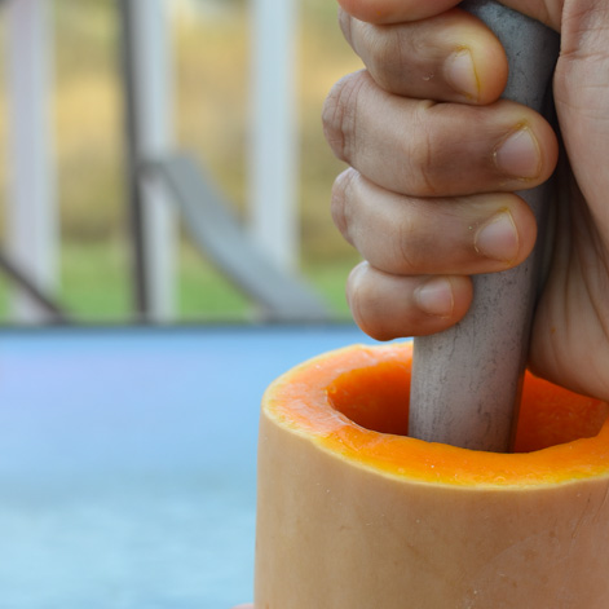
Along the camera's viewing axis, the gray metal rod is 46 centimeters out.
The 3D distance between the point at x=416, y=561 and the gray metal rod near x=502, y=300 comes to 7 centimeters.
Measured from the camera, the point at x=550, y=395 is 52 centimeters away.
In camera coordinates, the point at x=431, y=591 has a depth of 45 centimeters.
